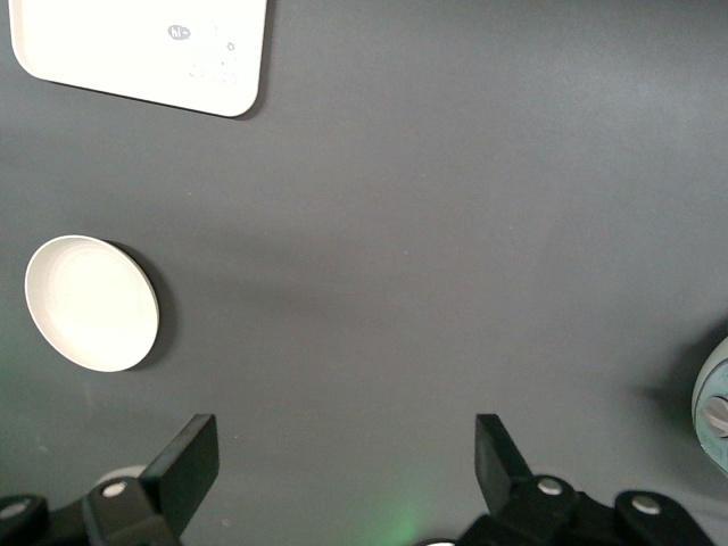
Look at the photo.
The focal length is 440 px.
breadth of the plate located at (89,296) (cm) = 20
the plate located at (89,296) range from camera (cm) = 61
